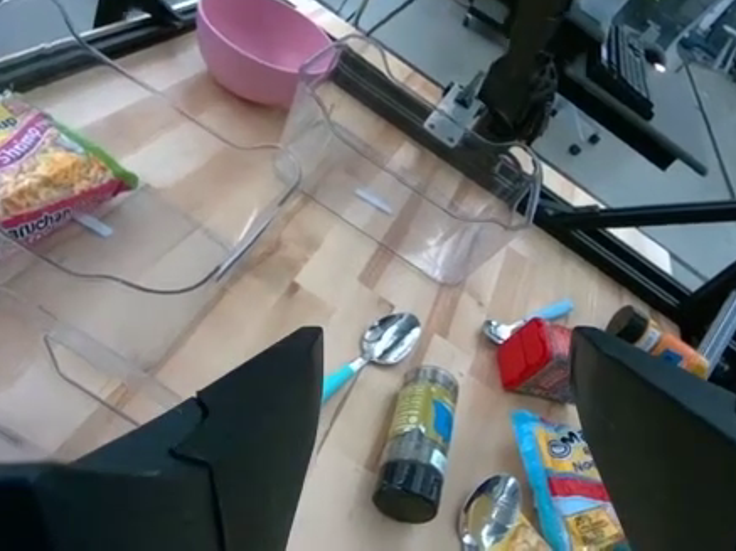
gripper advance to level with the ramen packet located at [4, 159] - 9.9 inches
the ramen packet located at [4, 159] horizontal offset from tool tip - 10.5 inches left
